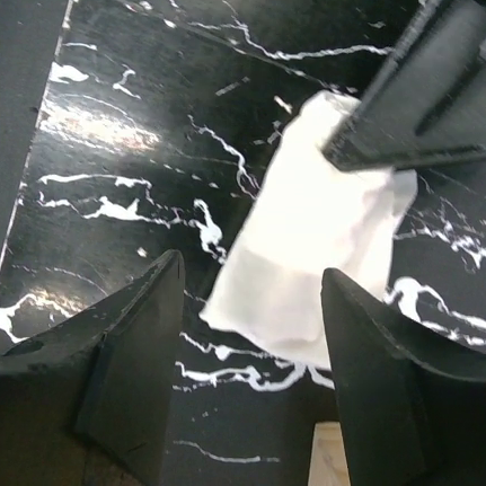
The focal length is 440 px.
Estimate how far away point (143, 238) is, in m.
0.19
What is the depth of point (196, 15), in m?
0.17
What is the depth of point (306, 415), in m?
0.22
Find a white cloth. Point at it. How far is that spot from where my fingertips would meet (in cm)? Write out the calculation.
Where the fingertips would meet: at (248, 277), depth ≈ 14.9 cm
White cloth: at (318, 218), depth ≈ 17.1 cm
Ahead = object depth - fingertip depth = 17.1 - 14.9 = 2.2 cm
Right of the fingertips ≈ 2.7 cm
Down from the fingertips ≈ -2.0 cm
Distance = sqrt(ahead^2 + right^2 + down^2) = sqrt(2.2^2 + 2.7^2 + (-2.0)^2) = 4.0 cm
